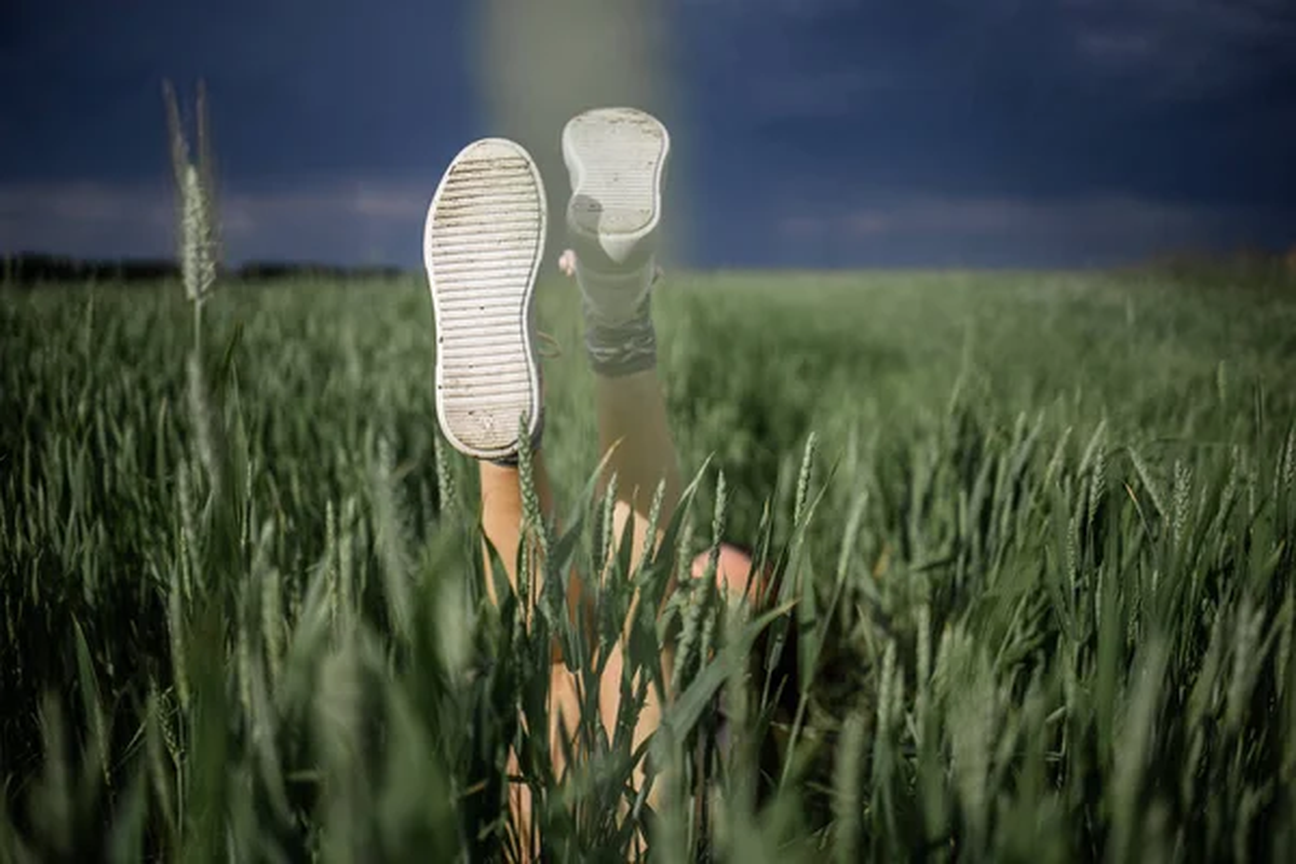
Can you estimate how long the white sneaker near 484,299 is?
approximately 265mm

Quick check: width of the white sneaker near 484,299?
approximately 82mm

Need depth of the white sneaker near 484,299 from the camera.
approximately 1102mm

